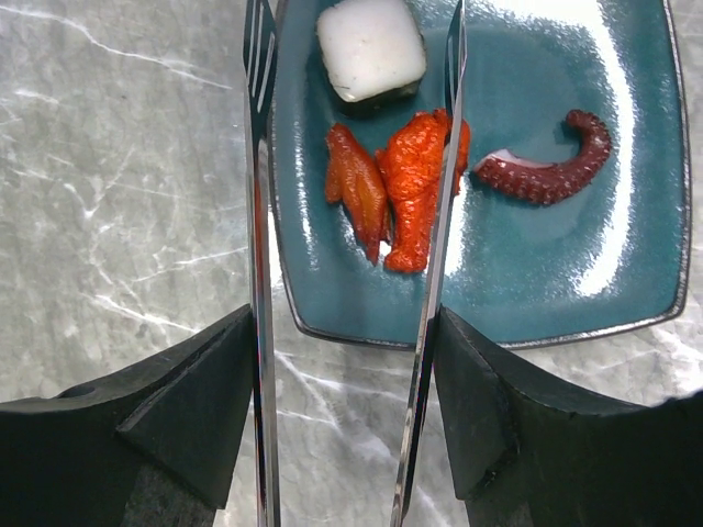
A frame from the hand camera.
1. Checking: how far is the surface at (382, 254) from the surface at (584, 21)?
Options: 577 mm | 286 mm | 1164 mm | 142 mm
142 mm
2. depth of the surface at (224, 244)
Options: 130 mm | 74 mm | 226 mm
226 mm
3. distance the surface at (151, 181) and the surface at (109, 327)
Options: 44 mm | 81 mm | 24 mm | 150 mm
81 mm
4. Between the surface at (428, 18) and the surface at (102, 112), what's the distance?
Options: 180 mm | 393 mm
180 mm
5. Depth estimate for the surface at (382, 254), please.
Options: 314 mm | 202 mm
202 mm
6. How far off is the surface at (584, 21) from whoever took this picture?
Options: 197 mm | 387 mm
197 mm
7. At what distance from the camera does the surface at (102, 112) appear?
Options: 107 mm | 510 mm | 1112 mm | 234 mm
234 mm
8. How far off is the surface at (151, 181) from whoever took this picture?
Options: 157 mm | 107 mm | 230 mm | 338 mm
230 mm
